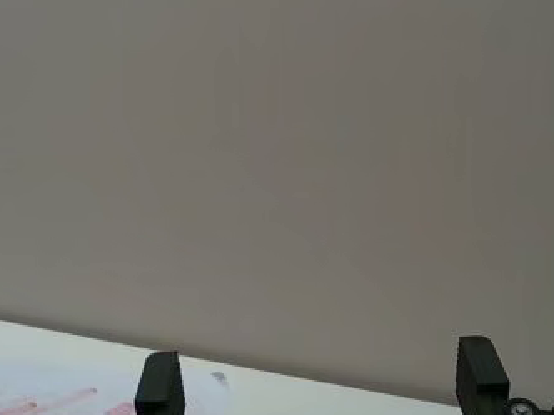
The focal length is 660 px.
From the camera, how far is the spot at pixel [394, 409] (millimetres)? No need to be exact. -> Estimated at 418mm.
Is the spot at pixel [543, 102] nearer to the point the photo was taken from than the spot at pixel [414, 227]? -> Yes.
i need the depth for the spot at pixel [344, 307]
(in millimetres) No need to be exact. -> It's roughly 419mm from the lens.
